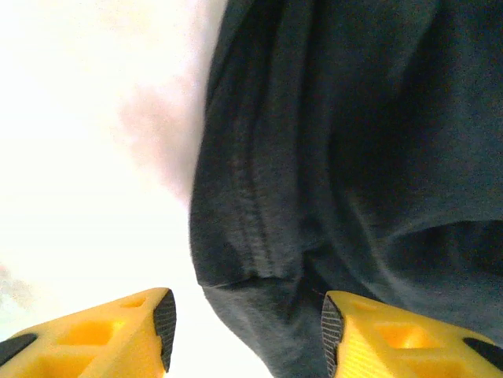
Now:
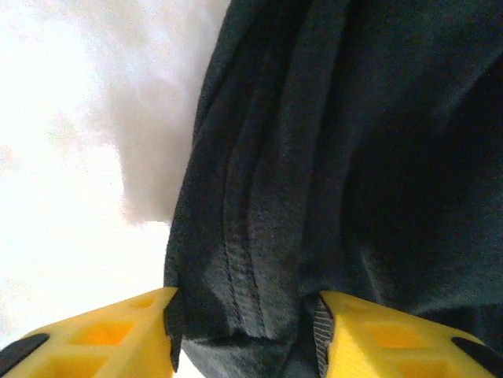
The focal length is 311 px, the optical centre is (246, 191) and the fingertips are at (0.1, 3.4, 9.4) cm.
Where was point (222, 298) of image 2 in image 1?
[237, 245]
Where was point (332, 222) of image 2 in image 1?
[322, 170]
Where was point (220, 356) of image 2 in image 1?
[239, 300]
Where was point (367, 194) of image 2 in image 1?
[346, 145]
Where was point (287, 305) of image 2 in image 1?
[291, 240]
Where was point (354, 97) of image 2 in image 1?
[324, 67]
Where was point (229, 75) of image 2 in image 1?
[229, 63]
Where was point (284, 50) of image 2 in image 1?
[267, 39]
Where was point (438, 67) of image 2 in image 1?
[386, 38]
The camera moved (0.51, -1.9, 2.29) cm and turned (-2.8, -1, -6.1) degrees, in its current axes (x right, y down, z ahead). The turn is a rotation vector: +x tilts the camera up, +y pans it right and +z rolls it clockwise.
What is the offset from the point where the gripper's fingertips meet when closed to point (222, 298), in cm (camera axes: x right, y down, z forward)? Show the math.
Same point in image 1: (237, 245)
Lens distortion: small
Without the rotation = (237, 245) rotated by (2.8, 1, 6.1) degrees = (238, 229)
Disparity in y = 229 - 298 = -69 px
Pixels from centre = 229 - 191 = 38 px
Depth = (focal length * move down - pixels from centre * move ahead) / disparity = (311 * (-1.9) - 38 * 2.29) / (-69) = (-590.9 - 87.02) / (-69) = -677.92 / (-69) = 9.8 cm
Right of the camera = (x - centre x) * depth / focal length = (222 - 246) * 9.8 / 311 = -0.8 cm
Down from the camera = (y - centre y) * depth / focal length = (298 - 191) * 9.8 / 311 = 3.4 cm
Offset = (right, down, depth) - fingertips = (-0.8, 3.4, 9.8) - (0.1, 3.4, 9.4) = (-0.9, 0.0, 0.4) cm
Is that point where the fingertips would close? yes
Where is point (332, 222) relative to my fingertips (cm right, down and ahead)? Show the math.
Same point in image 1: (322, 170)
Lens distortion: small
Without the rotation = (322, 170) rotated by (2.8, 1, 6.1) degrees = (331, 163)
Disparity in y = 163 - 222 = -59 px
Pixels from centre = 163 - 191 = -28 px
Depth = (focal length * move down - pixels from centre * move ahead) / disparity = (311 * (-1.9) - (-28) * 2.29) / (-59) = (-590.9 - (-64.12)) / (-59) = -526.78 / (-59) = 8.9 cm
Right of the camera = (x - centre x) * depth / focal length = (332 - 246) * 8.9 / 311 = 2.5 cm
Down from the camera = (y - centre y) * depth / focal length = (222 - 191) * 8.9 / 311 = 0.9 cm
Offset = (right, down, depth) - fingertips = (2.5, 0.9, 8.9) - (0.1, 3.4, 9.4) = (2.4, -2.5, -0.5) cm
Is that point where the fingertips would close? no
